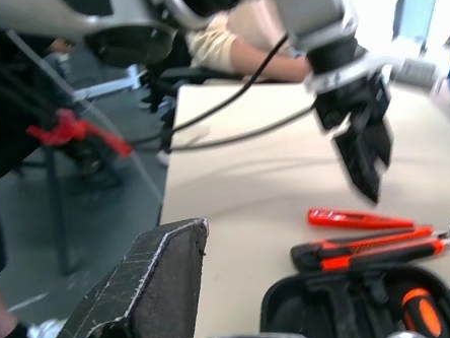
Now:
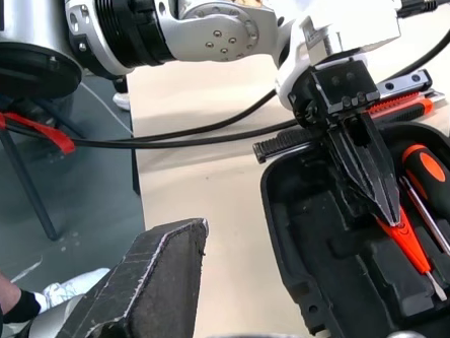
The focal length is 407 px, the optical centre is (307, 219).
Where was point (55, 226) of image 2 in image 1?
[70, 262]
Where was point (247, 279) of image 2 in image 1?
out of view
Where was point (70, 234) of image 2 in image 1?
[82, 273]
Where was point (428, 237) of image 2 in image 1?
out of view
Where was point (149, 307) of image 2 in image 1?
on the gripper
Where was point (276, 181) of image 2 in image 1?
[278, 298]
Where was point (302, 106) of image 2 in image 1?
moved
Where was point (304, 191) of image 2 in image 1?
[304, 312]
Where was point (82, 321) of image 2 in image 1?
on the gripper
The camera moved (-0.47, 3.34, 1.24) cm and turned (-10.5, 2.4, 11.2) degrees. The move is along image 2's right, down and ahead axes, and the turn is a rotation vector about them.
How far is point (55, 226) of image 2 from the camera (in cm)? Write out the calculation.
Match in image 1: (70, 262)
Lens distortion: small
With the camera's turn undone = (70, 262) rotated by (10.5, -2.4, -11.2) degrees = (56, 235)
Shift in y = 235 - 226 = 9 px, too small to triangulate
Depth by eye ≈ 131.5 cm
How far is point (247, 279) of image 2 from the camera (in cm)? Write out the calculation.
Match in image 1: out of view, so can't triangulate
Depth by eye ≈ 25.7 cm
